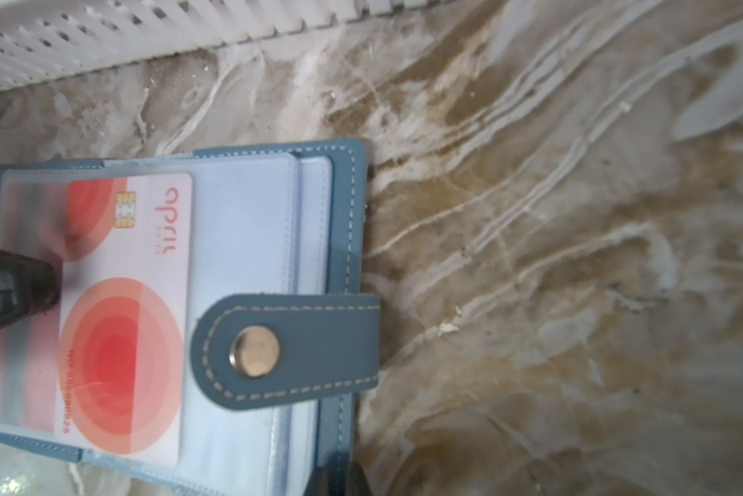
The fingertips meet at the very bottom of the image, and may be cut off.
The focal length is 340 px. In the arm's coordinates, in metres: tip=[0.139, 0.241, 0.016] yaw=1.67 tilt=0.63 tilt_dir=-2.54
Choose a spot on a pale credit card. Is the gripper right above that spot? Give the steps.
Pale credit card: at (122, 347)
Where the gripper would land: (338, 478)
Offset right in the image ≈ -0.070 m
Offset up in the image ≈ 0.035 m
Image right, in the arm's axes = (cos(yaw), sin(yaw)) = (cos(1.67), sin(1.67)) = (-0.099, 0.995)
Image up, in the arm's axes = (-sin(yaw), cos(yaw)) = (-0.995, -0.099)
Move = offset right × image right + offset up × image up = -0.070 × (-0.099, 0.995) + 0.035 × (-0.995, -0.099) = (-0.028, -0.073) m
Goal = tip + move = (0.139, 0.241) + (-0.028, -0.073) = (0.111, 0.168) m
Length of the move = √((-0.028)² + (-0.073)²) = 0.078 m
Lined up (within 0.02 m)? 0.078 ≥ 0.02, so no
